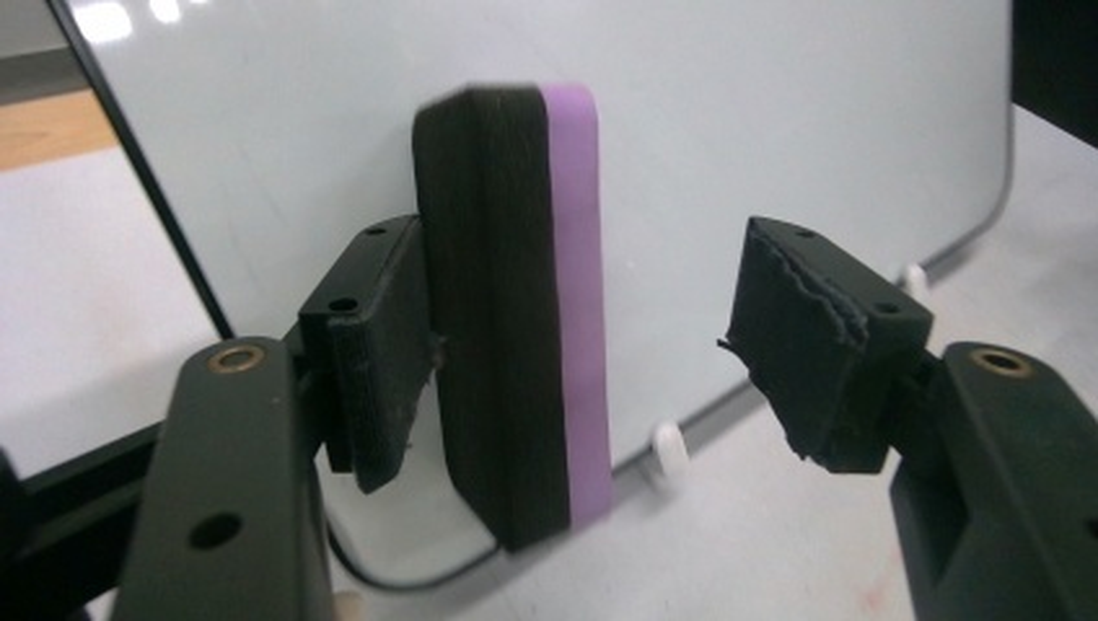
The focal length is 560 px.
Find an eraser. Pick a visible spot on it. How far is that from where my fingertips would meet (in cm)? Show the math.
Where the fingertips would meet: at (574, 286), depth ≈ 10.8 cm
Eraser: at (519, 311), depth ≈ 12.5 cm
Forward = object depth - fingertip depth = 12.5 - 10.8 = 1.7 cm
Right of the fingertips ≈ -1.1 cm
Down from the fingertips ≈ 0.5 cm
Total distance = √(forward² + right² + down²) = √(1.7² + (-1.1)² + 0.5²) = 2.1 cm
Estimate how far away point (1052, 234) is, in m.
0.368
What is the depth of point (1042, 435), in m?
0.062
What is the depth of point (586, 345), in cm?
13.4
